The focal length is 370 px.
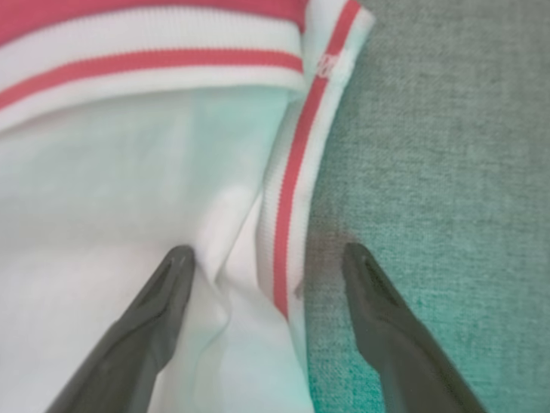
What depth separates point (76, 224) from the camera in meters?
0.092

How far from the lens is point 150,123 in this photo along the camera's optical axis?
0.083m

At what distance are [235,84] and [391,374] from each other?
0.068 metres

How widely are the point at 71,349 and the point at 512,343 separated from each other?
11.8 cm

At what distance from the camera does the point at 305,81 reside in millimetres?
92

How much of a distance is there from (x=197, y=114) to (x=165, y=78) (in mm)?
10

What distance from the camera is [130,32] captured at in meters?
0.081

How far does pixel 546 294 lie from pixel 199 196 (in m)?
0.096

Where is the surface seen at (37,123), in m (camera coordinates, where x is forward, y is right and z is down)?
(0.081, -0.053, -0.018)

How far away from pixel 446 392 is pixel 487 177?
0.059 meters

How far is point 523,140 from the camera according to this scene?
100 millimetres

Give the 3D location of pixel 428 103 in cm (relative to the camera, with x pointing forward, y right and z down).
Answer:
(9.9, 4.0, -2.7)

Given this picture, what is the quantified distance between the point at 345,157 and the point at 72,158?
0.067 meters

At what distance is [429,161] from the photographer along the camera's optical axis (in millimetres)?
99

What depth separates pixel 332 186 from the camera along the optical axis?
98mm

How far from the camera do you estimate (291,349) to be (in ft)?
0.305

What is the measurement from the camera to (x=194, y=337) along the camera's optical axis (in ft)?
0.305

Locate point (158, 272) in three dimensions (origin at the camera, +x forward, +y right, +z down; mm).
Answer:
(88, -28, 16)
